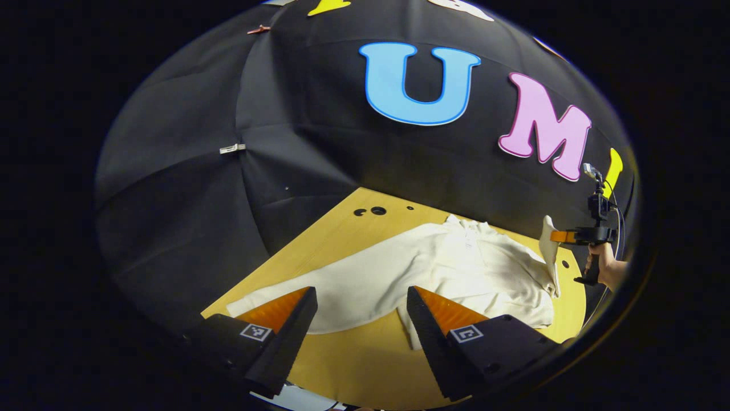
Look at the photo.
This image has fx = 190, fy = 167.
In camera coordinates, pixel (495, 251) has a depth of 0.434 metres.
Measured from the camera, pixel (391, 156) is 0.571 metres away.
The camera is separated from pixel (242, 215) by 0.624 metres.
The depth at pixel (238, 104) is 0.442 metres.
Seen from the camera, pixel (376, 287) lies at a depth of 0.346 metres.
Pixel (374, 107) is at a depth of 0.455 metres.
